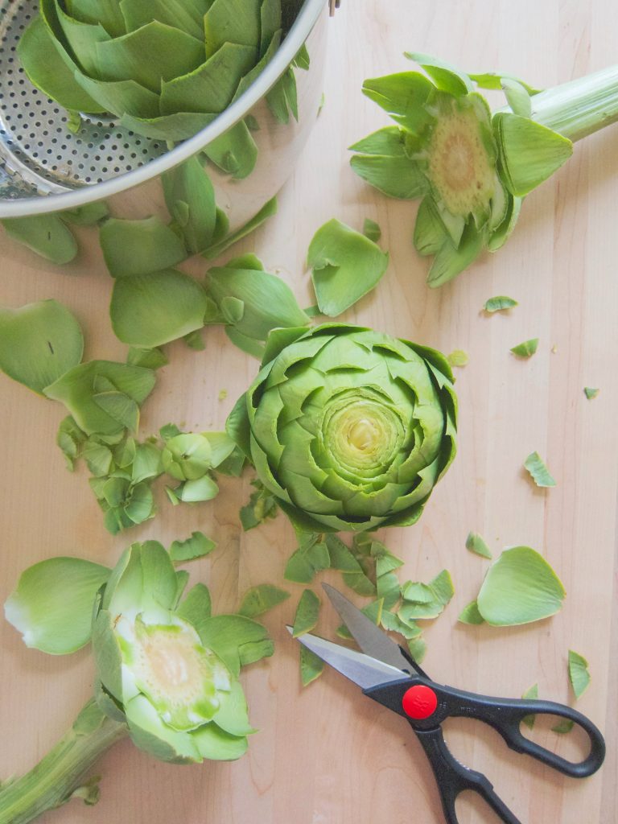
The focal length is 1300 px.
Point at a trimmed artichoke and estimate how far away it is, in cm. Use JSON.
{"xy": [348, 426], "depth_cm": 58.5}
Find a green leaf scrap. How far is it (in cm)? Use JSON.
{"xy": [344, 266], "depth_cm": 63.7}
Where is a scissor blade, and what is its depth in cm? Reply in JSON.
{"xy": [352, 662], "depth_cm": 62.0}
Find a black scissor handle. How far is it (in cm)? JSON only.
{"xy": [496, 718], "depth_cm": 62.4}
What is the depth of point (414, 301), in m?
0.65
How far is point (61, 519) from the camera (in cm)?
64.4
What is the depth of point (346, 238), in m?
0.64
